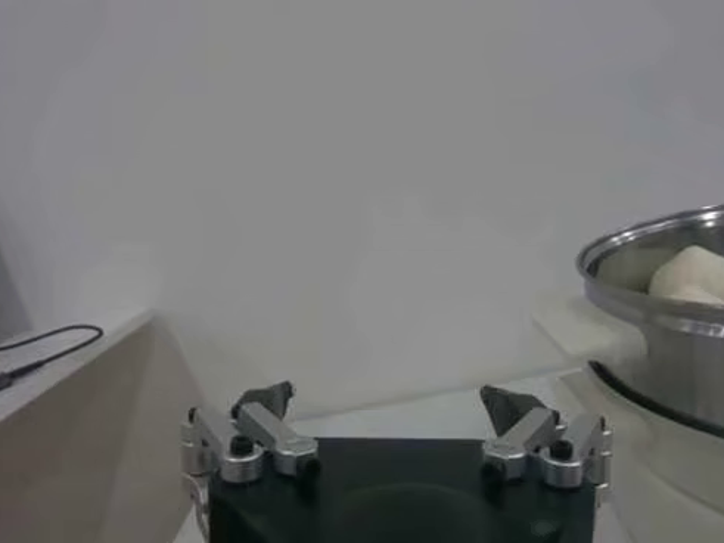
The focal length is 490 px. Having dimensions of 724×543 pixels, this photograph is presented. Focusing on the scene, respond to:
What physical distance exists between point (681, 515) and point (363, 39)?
0.574 m

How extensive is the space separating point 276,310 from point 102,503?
1.455 ft

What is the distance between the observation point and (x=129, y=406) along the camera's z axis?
72.9 cm

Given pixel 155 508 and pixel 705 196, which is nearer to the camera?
pixel 705 196

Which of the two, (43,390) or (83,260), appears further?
(83,260)

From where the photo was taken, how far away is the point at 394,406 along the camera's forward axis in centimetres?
66.6

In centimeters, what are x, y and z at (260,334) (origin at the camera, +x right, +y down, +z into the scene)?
(-14.3, 8.8, 68.4)

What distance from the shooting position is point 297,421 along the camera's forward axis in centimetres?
69.0

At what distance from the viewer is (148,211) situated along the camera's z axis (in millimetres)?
670

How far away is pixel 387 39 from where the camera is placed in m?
0.601

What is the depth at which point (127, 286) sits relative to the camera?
2.270ft

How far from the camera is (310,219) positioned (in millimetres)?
648

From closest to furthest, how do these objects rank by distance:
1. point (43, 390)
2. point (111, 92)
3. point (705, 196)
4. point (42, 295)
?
1. point (43, 390)
2. point (705, 196)
3. point (111, 92)
4. point (42, 295)

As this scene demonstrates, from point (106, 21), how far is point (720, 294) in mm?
753

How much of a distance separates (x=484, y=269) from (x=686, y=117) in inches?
11.90

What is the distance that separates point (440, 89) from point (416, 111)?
0.039 metres

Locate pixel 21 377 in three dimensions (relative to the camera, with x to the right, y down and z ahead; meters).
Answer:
(-0.329, 0.102, 0.468)

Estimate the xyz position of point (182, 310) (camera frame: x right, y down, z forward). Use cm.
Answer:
(-25.5, 5.5, 69.0)

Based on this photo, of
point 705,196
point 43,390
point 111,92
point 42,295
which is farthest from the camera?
point 42,295

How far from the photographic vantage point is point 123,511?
0.770 meters

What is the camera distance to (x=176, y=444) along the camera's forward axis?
0.734m

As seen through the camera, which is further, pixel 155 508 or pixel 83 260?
pixel 155 508

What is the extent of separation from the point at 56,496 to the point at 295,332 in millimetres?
494
